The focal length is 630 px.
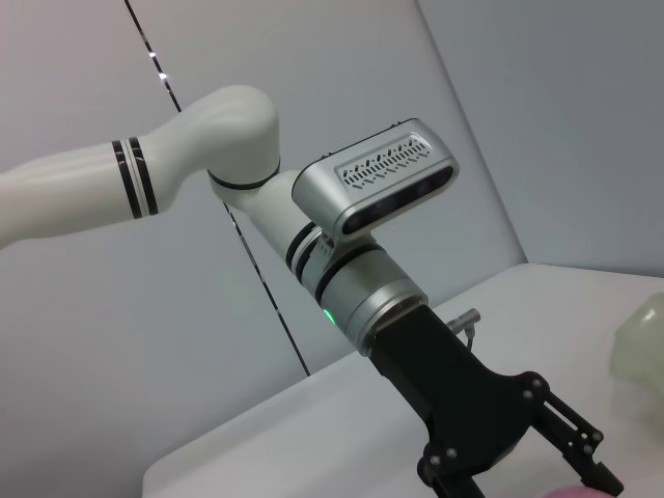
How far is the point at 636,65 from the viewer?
59.0cm

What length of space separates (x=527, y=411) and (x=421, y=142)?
0.168 metres

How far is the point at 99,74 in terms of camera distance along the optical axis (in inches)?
29.55

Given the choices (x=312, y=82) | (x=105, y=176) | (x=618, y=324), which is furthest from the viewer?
(x=312, y=82)

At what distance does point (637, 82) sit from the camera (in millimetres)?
598

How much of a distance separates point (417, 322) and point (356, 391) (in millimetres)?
358

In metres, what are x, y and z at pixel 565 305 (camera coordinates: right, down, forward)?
(0.256, 0.062, 0.713)

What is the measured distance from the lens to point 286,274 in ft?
2.789

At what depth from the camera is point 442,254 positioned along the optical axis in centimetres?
90.0

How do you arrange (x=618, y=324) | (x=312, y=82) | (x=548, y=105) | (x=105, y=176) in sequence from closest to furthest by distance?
(x=105, y=176), (x=618, y=324), (x=548, y=105), (x=312, y=82)

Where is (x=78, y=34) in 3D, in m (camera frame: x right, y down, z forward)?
(-0.304, -0.252, 0.741)

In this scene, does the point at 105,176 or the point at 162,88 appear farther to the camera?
the point at 162,88

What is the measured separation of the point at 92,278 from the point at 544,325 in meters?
0.529

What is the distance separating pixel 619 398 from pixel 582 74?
1.108 feet

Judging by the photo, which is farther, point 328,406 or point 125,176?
point 328,406

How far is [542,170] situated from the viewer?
78.6 cm

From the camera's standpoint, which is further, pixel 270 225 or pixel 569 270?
pixel 569 270

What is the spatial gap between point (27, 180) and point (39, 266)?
0.380 meters

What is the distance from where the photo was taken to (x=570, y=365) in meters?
0.580

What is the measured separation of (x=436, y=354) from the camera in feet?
1.246

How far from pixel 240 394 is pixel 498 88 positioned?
51.5cm

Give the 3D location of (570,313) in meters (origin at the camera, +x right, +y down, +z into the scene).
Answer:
(0.251, 0.069, 0.688)

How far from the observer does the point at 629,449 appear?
43.6 cm
